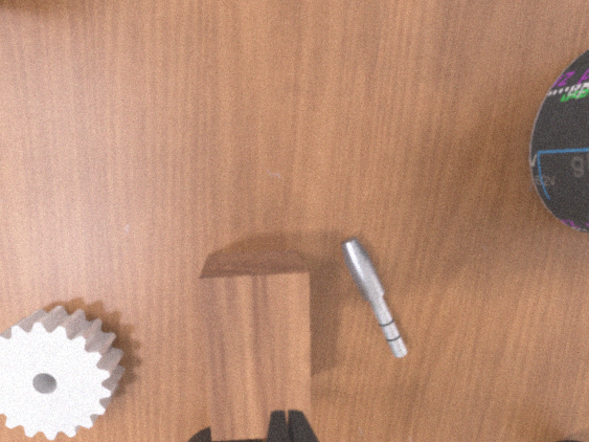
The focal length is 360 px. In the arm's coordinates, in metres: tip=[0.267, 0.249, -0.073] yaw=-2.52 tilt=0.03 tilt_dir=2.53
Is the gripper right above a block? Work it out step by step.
Block: pixel (254, 339)
Spot straight below the gripper: (278, 372)
Error right in the picture ≈ -0.008 m
Error up in the picture ≈ 0.012 m
Picture right, in the arm's axes = (cos(yaw), sin(yaw)) = (cos(-2.52), sin(-2.52)) = (-0.813, -0.582)
Picture up, in the arm's axes = (-sin(yaw), cos(yaw)) = (0.582, -0.813)
Move = error right × picture right + error up × picture up = -0.008 × (-0.813, -0.582) + 0.012 × (0.582, -0.813) = (0.013, -0.005) m
New position = tip + move = (0.267, 0.249) + (0.013, -0.005) = (0.280, 0.244) m
Distance to move = √(0.013² + (-0.005)²) = 0.014 m
Lined up (within 0.02 m)? 0.014 < 0.02, so yes
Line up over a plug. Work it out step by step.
Plug: pixel (371, 291)
Spot straight below the gripper: (278, 372)
Error right in the picture ≈ 0.038 m
Error up in the picture ≈ 0.019 m
Picture right, in the arm's axes = (cos(yaw), sin(yaw)) = (cos(-2.52), sin(-2.52)) = (-0.813, -0.582)
Picture up, in the arm's axes = (-sin(yaw), cos(yaw)) = (0.582, -0.813)
Move = error right × picture right + error up × picture up = 0.038 × (-0.813, -0.582) + 0.019 × (0.582, -0.813) = (-0.020, -0.038) m
New position = tip + move = (0.267, 0.249) + (-0.020, -0.038) = (0.247, 0.211) m
Distance to move = √((-0.020)² + (-0.038)²) = 0.043 m
Lined up before moving (within 0.02 m)? 0.043 ≥ 0.02, so no
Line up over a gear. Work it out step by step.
Gear: pixel (59, 358)
Spot straight below the gripper: (278, 372)
Error right in the picture ≈ -0.081 m
Error up in the picture ≈ -0.002 m
Picture right, in the arm's axes = (cos(yaw), sin(yaw)) = (cos(-2.52), sin(-2.52)) = (-0.813, -0.582)
Picture up, in the arm's axes = (-sin(yaw), cos(yaw)) = (0.582, -0.813)
Move = error right × picture right + error up × picture up = -0.081 × (-0.813, -0.582) + (-0.002) × (0.582, -0.813) = (0.065, 0.049) m
New position = tip + move = (0.267, 0.249) + (0.065, 0.049) = (0.332, 0.298) m
Distance to move = √(0.065² + 0.049²) = 0.081 m
Lined up before moving (within 0.02 m)? 0.081 ≥ 0.02, so no
